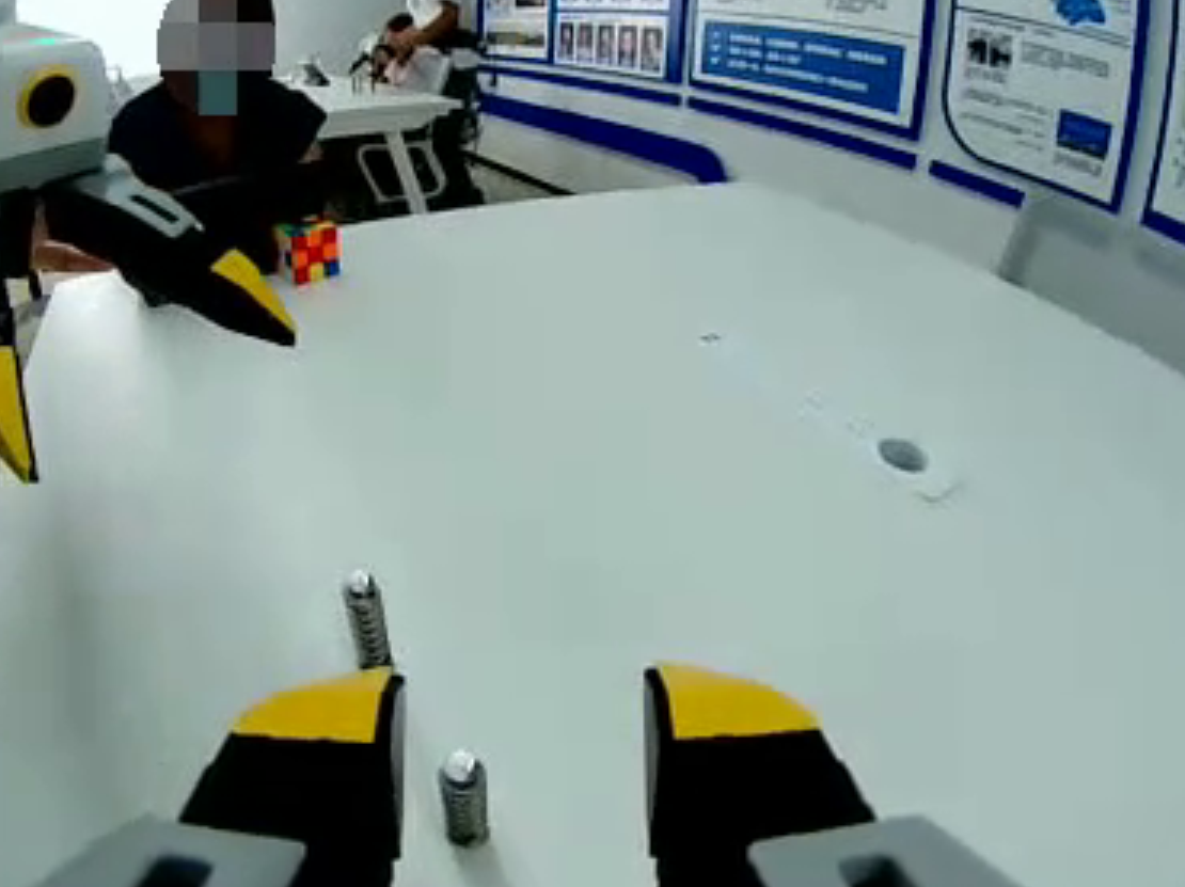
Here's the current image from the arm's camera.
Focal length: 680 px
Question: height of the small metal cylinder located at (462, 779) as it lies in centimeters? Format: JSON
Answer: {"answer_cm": 5.8}

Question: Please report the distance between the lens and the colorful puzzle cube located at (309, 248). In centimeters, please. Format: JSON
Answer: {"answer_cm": 67.5}

